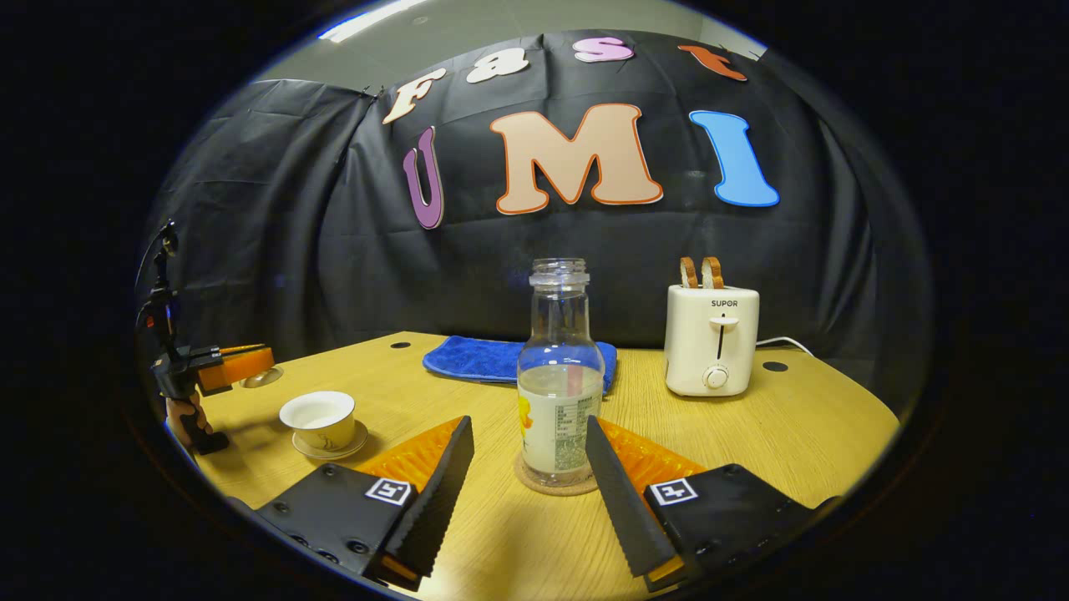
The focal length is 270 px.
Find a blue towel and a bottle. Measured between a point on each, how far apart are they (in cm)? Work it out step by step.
Blue towel: at (473, 360), depth ~ 44.9 cm
Bottle: at (562, 361), depth ~ 15.7 cm
Offset in the image plane ~ 14.3 cm
Depth offset = 44.9 - 15.7 = 29.2 cm
Distance = sqrt(offset in the image plane**2 + depth offset**2) = sqrt(14.3**2 + 29.2**2) = 32.5 cm
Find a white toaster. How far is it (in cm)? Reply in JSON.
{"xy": [711, 330], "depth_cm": 27.7}
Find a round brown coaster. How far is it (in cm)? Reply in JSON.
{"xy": [558, 491], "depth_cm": 16.5}
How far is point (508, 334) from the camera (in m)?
0.66
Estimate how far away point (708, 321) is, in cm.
27.8
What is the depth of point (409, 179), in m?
0.69
